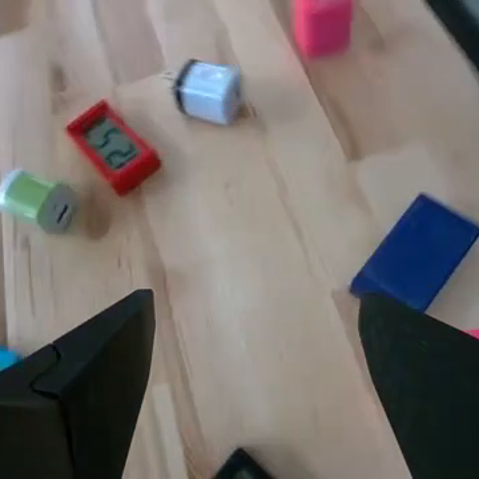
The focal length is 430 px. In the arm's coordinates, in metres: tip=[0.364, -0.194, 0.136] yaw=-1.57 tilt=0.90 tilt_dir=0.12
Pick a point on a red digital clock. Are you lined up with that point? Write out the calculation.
Red digital clock: pixel (123, 157)
Spot straight below the gripper: (278, 408)
Error right in the image ≈ -0.087 m
Error up in the image ≈ 0.150 m
Image right, in the arm's axes = (cos(yaw), sin(yaw)) = (cos(-1.57), sin(-1.57)) = (0.001, -1.000)
Image up, in the arm's axes = (-sin(yaw), cos(yaw)) = (1.000, 0.001)
Move = error right × image right + error up × image up = -0.087 × (0.001, -1.000) + 0.150 × (1.000, 0.001) = (0.150, 0.087) m
New position = tip + move = (0.364, -0.194) + (0.150, 0.087) = (0.514, -0.107) m
Length of the move = √(0.150² + 0.087²) = 0.173 m
Lined up (within 0.02 m)? 0.173 ≥ 0.02, so no
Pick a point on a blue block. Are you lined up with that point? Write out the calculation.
Blue block: pixel (406, 272)
Spot straight below the gripper: (278, 408)
Error right in the image ≈ 0.069 m
Error up in the image ≈ 0.058 m
Image right, in the arm's axes = (cos(yaw), sin(yaw)) = (cos(-1.57), sin(-1.57)) = (0.001, -1.000)
Image up, in the arm's axes = (-sin(yaw), cos(yaw)) = (1.000, 0.001)
Move = error right × image right + error up × image up = 0.069 × (0.001, -1.000) + 0.058 × (1.000, 0.001) = (0.058, -0.069) m
New position = tip + move = (0.364, -0.194) + (0.058, -0.069) = (0.422, -0.263) m
Length of the move = √(0.058² + (-0.069)²) = 0.090 m
Lined up (within 0.02 m)? 0.090 ≥ 0.02, so no
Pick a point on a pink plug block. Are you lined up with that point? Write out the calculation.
Pink plug block: pixel (326, 27)
Spot straight below the gripper: (278, 408)
Error right in the image ≈ 0.049 m
Error up in the image ≈ 0.218 m
Image right, in the arm's axes = (cos(yaw), sin(yaw)) = (cos(-1.57), sin(-1.57)) = (0.001, -1.000)
Image up, in the arm's axes = (-sin(yaw), cos(yaw)) = (1.000, 0.001)
Move = error right × image right + error up × image up = 0.049 × (0.001, -1.000) + 0.218 × (1.000, 0.001) = (0.218, -0.049) m
New position = tip + move = (0.364, -0.194) + (0.218, -0.049) = (0.582, -0.243) m
Length of the move = √(0.218² + (-0.049)²) = 0.223 m
Lined up (within 0.02 m)? 0.223 ≥ 0.02, so no
